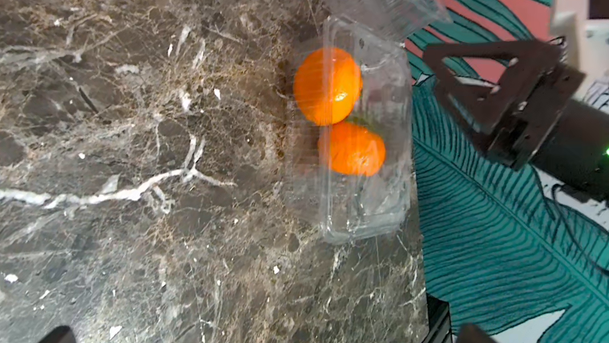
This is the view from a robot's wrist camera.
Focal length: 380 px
Operator: Estimate the orange @ (326, 78)'s real width, not how big it looks in the image. In centimeters, please. A rough figure will do.
Robot: 6
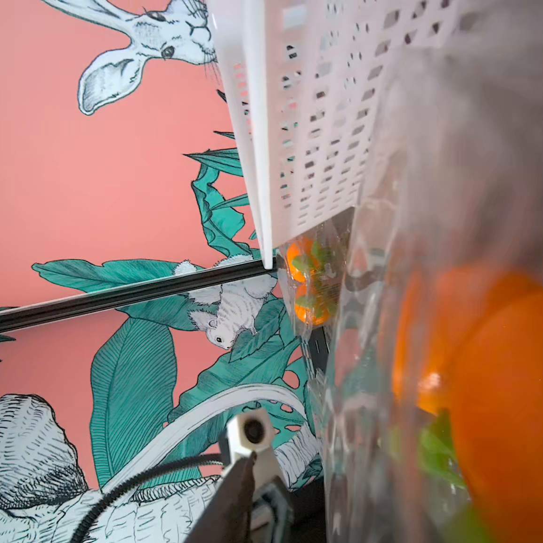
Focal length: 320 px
Operator: Estimate the green leaf @ (135, 363)'s real width, not how big it looks in the image. In centimeters, please. A rough figure will do.
Robot: 18
